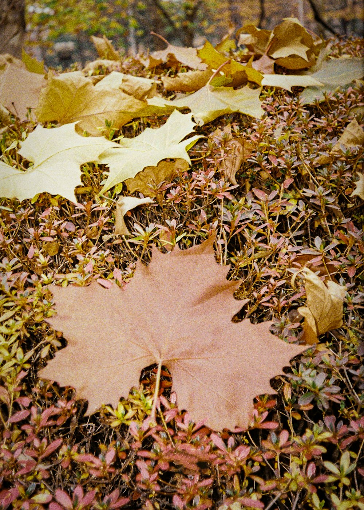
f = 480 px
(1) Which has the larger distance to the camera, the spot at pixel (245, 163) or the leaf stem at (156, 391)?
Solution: the spot at pixel (245, 163)
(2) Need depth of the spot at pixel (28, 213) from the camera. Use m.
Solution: 0.469 m
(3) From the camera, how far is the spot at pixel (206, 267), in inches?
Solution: 15.2 in
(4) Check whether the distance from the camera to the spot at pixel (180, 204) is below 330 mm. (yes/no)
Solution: no
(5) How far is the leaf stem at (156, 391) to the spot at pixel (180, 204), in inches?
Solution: 7.9 in
